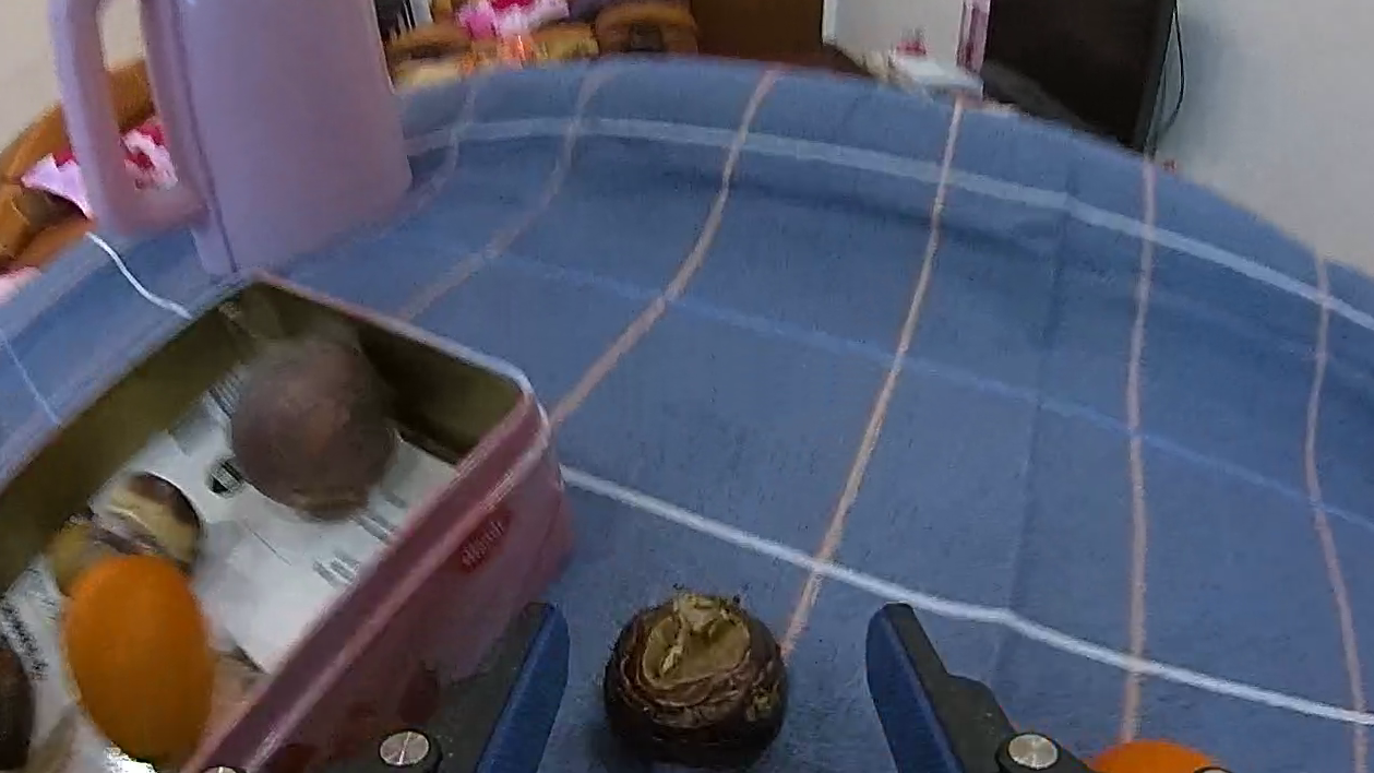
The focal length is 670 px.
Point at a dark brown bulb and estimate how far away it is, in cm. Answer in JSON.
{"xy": [697, 687], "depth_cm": 12.2}
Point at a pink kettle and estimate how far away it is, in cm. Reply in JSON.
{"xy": [248, 54], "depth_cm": 21.6}
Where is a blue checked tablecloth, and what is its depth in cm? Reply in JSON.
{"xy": [1034, 370], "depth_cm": 21.8}
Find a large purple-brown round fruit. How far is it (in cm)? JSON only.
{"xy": [313, 430], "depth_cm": 15.1}
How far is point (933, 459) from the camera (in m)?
0.191
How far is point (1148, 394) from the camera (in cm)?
20.9
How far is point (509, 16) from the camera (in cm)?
260.2
